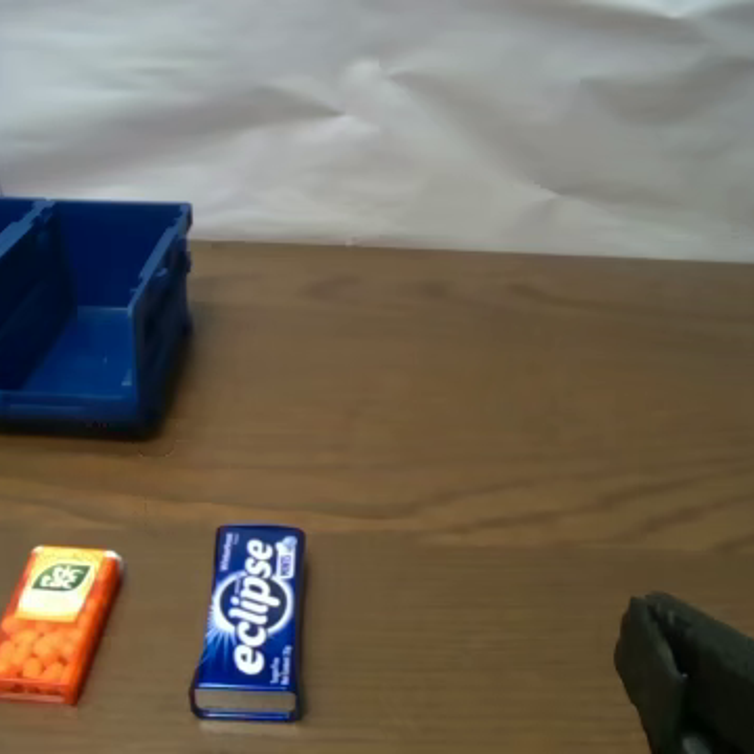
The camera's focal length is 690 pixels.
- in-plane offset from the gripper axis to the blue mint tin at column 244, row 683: Left by 2.5 cm; down by 13.3 cm
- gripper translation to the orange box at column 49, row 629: Left by 10.2 cm; down by 13.4 cm; forward by 11.1 cm
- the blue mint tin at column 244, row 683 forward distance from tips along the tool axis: 8.8 cm
